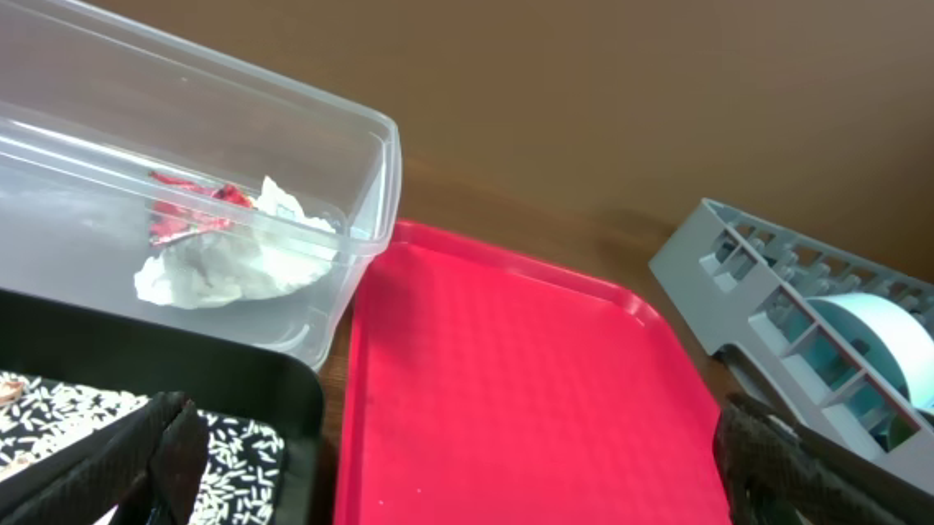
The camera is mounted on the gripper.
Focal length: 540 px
**Moving forward 5 centimetres along where it's aimed, does the hand stay short of the black tray at 5,329? Answer yes or no.**
Yes

**For the red serving tray at 531,412, what's the left/right correction for the gripper? Use cm. Digits only. Count right as positive.**
+5

**Is the black tray at 5,329 right of the gripper or left of it?**
left

